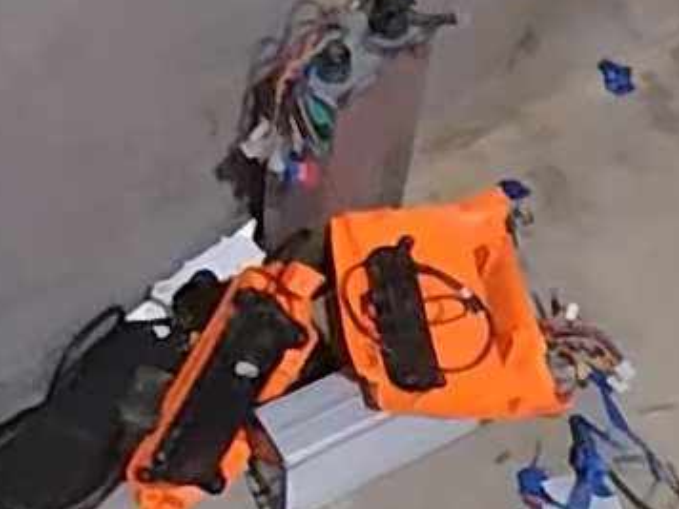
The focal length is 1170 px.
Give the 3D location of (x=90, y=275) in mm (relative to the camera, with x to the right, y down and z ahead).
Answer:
(-216, 18, 1015)

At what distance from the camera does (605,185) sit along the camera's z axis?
4.428 feet

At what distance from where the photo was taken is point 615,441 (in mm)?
1150

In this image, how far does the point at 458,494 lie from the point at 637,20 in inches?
31.89

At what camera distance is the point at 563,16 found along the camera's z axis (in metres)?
1.59

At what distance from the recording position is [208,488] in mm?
1058

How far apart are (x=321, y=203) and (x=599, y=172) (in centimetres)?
37.3

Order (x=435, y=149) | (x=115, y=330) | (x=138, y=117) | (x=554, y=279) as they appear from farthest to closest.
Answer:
(x=435, y=149) → (x=554, y=279) → (x=115, y=330) → (x=138, y=117)

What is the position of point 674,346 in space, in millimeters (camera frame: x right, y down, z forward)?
(351, 96, 1216)

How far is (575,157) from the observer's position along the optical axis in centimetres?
146.4

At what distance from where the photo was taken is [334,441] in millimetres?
1021

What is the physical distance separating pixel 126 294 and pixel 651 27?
35.13 inches

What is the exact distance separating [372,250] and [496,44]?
0.60 meters

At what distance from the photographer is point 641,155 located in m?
1.46

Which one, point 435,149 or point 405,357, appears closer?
point 405,357

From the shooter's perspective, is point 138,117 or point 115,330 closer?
point 138,117

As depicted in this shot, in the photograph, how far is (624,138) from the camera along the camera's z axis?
1.46 meters

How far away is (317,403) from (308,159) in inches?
8.53

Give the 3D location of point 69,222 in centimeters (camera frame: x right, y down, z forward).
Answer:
(-22.1, -2.7, 96.0)

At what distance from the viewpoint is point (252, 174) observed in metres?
1.17

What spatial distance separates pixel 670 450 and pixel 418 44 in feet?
1.56

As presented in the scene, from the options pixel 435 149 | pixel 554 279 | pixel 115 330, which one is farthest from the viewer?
pixel 435 149

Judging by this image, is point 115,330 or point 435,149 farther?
point 435,149
